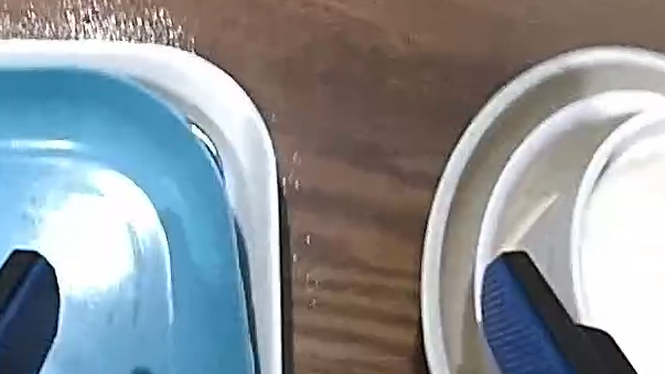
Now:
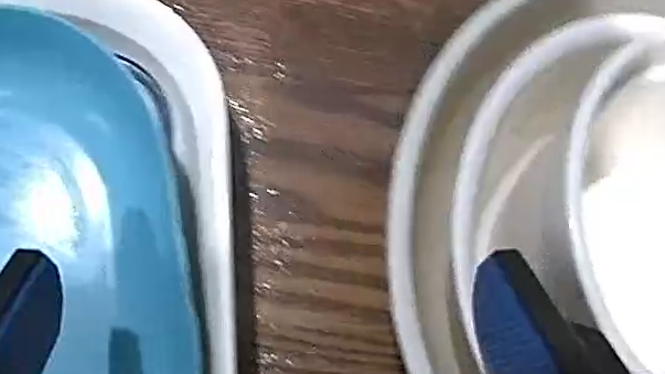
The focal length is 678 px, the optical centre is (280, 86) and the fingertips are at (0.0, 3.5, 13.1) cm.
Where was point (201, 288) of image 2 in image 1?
[254, 326]
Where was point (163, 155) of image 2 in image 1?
[224, 207]
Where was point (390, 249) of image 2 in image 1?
[423, 297]
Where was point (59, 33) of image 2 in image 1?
[124, 92]
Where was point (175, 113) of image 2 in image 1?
[229, 168]
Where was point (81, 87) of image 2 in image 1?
[143, 142]
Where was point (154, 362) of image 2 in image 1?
out of view
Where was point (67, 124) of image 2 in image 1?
[130, 174]
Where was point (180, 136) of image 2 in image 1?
[233, 189]
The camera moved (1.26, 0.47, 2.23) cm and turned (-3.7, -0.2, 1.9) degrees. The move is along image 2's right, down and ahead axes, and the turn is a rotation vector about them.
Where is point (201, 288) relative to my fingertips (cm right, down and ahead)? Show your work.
Match in image 1: (254, 326)
Lens distortion: small
Without the rotation = (254, 326) rotated by (3.7, 0.2, -1.9) degrees = (264, 278)
Disparity in x = 264 - 201 = 63 px
Pixels from centre = 264 - 280 = -16 px
Depth = (focal length * move right - pixels from centre * move ahead) / disparity = (678 * 1.26 - (-16) * 2.23) / 63 = (854.28 - (-35.68)) / 63 = 889.96 / 63 = 14.1 cm
Right of the camera ~ -1.7 cm
Down from the camera ~ 4.4 cm
From the fingertips = (right, down, depth) - fingertips = (-1.7, 4.4, 14.1) - (0.0, 3.5, 13.1) = (-1.7, 0.9, 1.0) cm
Between the fingers? maybe
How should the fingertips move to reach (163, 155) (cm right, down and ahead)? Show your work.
Match in image 1: (224, 207)
Lens distortion: small
Without the rotation = (224, 207) rotated by (3.7, 0.2, -1.9) degrees = (230, 164)
Disparity in x = 230 - 163 = 67 px
Pixels from centre = 230 - 280 = -50 px
Depth = (focal length * move right - pixels from centre * move ahead) / disparity = (678 * 1.26 - (-50) * 2.23) / 67 = (854.28 - (-111.5)) / 67 = 965.78 / 67 = 14.4 cm
Right of the camera = (x - centre x) * depth / focal length = (163 - 280) * 14.4 / 678 = -2.5 cm
Down from the camera = (y - centre y) * depth / focal length = (155 - 86) * 14.4 / 678 = 1.5 cm
From the fingertips = (right, down, depth) - fingertips = (-2.5, 1.5, 14.4) - (0.0, 3.5, 13.1) = (-2.5, -2.0, 1.3) cm
Between the fingers? no
